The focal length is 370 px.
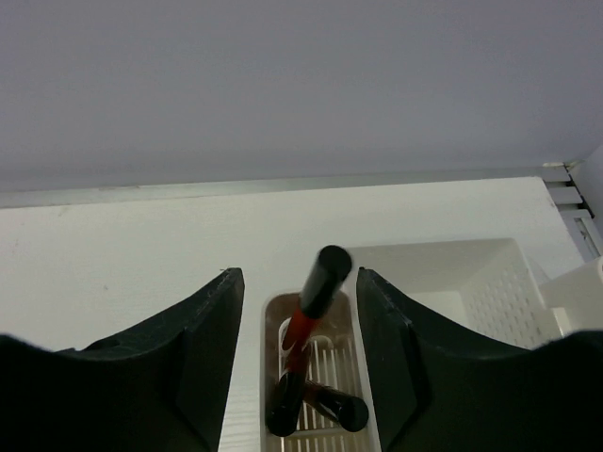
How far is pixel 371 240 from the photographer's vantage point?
13.67 inches

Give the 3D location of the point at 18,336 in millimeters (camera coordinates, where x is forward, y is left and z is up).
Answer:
(298, 227, -91)

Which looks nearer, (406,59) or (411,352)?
(411,352)

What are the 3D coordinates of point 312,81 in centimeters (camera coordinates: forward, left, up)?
(29.8, -1.1, 11.5)

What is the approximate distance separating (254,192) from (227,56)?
0.469 feet

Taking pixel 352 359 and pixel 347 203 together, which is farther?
pixel 347 203

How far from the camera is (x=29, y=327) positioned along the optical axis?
30.2 cm

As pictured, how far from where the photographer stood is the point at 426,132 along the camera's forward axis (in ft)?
1.18

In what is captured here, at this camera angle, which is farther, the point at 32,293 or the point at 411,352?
the point at 32,293

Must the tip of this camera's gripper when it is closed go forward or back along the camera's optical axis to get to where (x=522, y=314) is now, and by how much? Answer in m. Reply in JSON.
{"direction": "forward", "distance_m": 0.084}

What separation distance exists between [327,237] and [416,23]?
18.7cm

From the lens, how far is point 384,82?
0.30 m

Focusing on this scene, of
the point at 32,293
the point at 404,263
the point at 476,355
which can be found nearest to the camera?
the point at 476,355

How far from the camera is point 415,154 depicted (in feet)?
1.28

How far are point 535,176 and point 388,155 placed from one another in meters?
0.17

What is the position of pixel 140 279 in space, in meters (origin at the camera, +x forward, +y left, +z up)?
(0.325, 0.138, -0.048)

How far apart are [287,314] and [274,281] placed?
140mm

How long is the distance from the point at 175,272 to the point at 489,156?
13.54 inches

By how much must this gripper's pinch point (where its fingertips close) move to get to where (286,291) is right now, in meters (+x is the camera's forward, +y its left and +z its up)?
(0.035, 0.006, -0.012)

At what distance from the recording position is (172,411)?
75 mm

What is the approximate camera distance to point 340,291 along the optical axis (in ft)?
0.60

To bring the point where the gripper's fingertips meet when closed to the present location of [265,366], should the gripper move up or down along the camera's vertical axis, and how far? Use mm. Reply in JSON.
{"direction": "down", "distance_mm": 42}

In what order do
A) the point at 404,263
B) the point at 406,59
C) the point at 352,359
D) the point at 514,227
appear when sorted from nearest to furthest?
the point at 352,359, the point at 404,263, the point at 406,59, the point at 514,227

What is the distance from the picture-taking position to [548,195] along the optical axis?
0.38 metres

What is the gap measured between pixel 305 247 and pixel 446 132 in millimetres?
178

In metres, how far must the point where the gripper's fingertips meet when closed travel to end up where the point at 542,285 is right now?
0.16

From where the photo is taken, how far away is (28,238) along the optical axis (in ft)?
1.13
